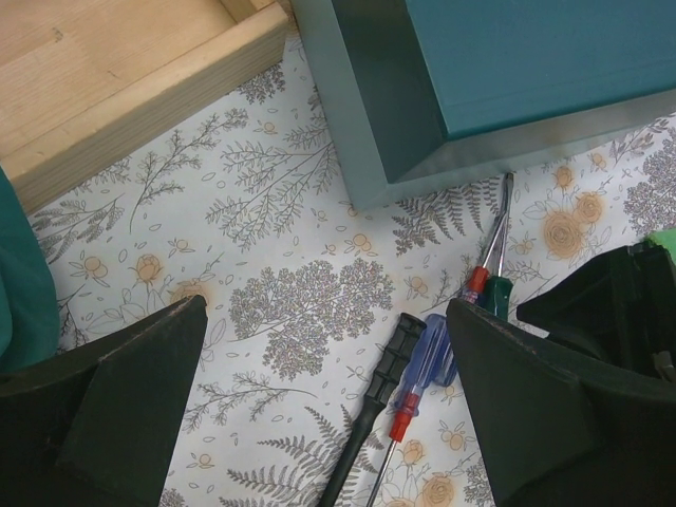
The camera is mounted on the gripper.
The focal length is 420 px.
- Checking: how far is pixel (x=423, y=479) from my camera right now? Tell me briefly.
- Pixel (x=423, y=479) has a depth from the camera of 0.330m.
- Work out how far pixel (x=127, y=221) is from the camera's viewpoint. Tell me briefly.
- The distance from the camera to pixel (x=127, y=221) is 0.306m.
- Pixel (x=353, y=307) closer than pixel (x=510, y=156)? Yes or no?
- no
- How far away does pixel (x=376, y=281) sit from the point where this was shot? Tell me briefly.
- Measured from the camera, pixel (x=376, y=281) is 0.340m away.
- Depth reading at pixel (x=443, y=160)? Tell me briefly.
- Along the camera's viewing axis, pixel (x=443, y=160) is 0.226m out.
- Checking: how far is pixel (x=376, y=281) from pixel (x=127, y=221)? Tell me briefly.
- The estimated distance from pixel (x=127, y=221) to pixel (x=376, y=281) is 0.197m.
